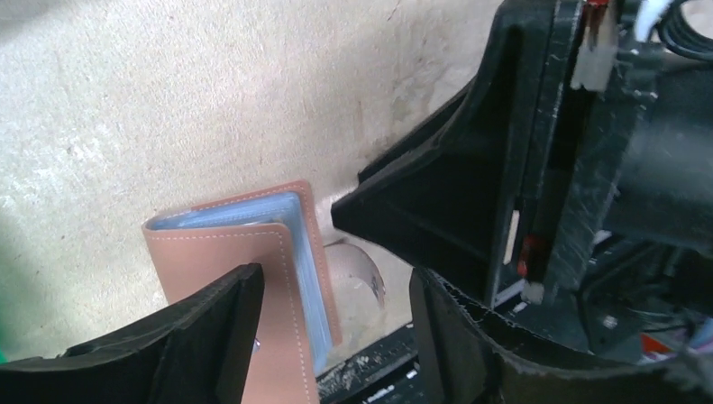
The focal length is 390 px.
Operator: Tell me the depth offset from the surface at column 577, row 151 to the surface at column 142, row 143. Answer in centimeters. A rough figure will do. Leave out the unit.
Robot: 7
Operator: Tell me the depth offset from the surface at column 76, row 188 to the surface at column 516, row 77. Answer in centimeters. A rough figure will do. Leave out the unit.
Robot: -7
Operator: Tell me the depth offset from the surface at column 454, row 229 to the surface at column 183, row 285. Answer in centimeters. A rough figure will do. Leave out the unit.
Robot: 3
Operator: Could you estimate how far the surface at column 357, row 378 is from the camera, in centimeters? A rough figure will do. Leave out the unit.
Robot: 25
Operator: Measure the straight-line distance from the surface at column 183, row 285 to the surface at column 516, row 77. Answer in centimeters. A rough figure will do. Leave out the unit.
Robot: 16
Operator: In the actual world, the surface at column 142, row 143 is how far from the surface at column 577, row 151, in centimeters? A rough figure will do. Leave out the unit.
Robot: 17
